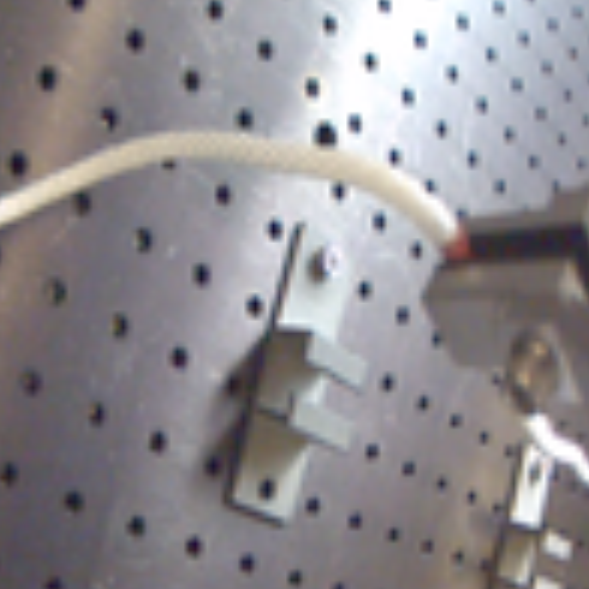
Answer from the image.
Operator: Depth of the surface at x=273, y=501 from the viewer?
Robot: About 25.0 centimetres.
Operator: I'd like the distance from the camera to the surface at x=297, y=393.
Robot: About 24.5 centimetres.
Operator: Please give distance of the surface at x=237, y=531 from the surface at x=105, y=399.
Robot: About 6.8 centimetres.
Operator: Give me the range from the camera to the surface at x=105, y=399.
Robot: About 21.4 centimetres.
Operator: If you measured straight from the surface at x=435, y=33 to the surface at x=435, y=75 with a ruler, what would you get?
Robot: About 1.7 centimetres.
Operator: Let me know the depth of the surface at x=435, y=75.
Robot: About 30.4 centimetres.
